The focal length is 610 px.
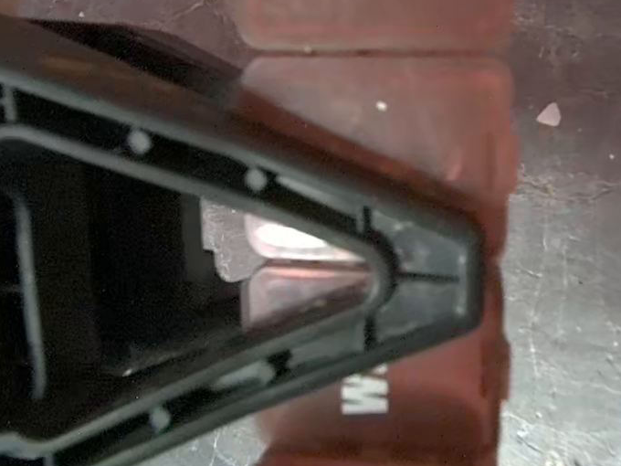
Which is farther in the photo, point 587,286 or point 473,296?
point 587,286

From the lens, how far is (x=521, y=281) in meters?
0.221

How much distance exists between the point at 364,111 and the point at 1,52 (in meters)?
0.046

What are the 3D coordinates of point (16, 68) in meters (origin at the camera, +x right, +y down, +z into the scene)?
(-0.035, -0.019, 0.079)

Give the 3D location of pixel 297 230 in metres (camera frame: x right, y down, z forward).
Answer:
(-0.001, -0.001, 0.091)

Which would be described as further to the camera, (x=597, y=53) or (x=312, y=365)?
(x=597, y=53)

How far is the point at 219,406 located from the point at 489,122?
0.052 metres

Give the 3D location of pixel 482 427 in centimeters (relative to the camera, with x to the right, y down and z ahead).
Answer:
(2.6, 2.7, 9.2)

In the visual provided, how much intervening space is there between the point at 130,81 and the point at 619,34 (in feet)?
0.614

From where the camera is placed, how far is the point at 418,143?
3.27 inches

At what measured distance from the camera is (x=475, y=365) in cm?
8.9

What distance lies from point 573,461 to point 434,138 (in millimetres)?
165

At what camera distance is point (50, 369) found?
9.5 cm

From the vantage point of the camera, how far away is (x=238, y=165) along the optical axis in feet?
0.282

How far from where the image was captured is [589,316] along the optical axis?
20.4 centimetres

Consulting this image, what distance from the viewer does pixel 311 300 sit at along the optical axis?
92 millimetres

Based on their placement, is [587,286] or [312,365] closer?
[312,365]

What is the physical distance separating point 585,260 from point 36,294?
0.577ft

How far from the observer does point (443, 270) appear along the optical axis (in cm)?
8.2

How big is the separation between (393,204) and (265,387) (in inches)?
1.20

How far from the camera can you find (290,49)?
3.38 inches
